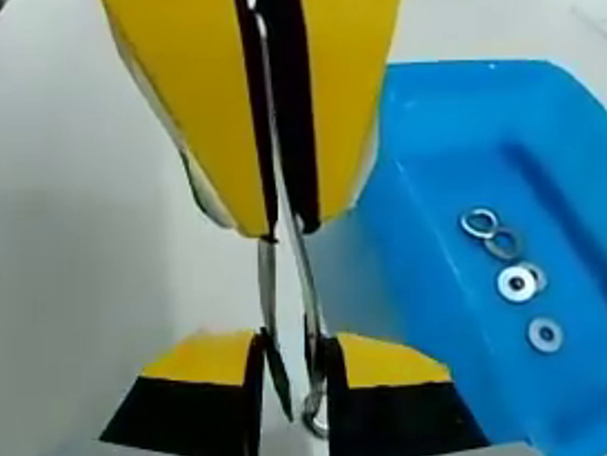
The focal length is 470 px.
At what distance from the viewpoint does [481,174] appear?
225mm

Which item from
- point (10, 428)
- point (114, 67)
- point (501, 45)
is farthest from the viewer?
point (501, 45)

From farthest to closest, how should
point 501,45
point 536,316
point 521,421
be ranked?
point 501,45 > point 536,316 > point 521,421

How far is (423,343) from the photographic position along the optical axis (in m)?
0.158

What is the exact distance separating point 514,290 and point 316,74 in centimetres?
14.5

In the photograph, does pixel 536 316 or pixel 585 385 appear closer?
pixel 585 385

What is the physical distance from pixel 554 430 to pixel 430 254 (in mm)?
83

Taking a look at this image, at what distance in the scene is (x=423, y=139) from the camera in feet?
0.718

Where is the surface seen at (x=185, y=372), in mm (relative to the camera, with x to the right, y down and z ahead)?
(-23, 30, 90)

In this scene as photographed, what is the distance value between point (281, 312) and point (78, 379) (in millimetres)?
77

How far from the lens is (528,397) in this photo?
14.9 centimetres

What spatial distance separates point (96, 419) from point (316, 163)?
121 mm

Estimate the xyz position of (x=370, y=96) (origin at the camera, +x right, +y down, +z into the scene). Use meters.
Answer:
(0.011, -0.021, 0.074)

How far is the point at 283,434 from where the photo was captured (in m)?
0.142

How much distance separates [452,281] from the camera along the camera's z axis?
0.129 m

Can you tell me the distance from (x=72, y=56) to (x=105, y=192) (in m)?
0.140

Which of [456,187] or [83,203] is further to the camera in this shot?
[456,187]

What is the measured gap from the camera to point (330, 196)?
7.7 centimetres

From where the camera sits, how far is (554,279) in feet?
0.601

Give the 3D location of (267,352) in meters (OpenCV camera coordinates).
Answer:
(-0.008, 0.030, 0.108)

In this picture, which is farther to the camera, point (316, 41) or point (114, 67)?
point (114, 67)

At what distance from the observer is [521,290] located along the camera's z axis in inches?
6.95

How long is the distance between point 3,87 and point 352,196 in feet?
0.901
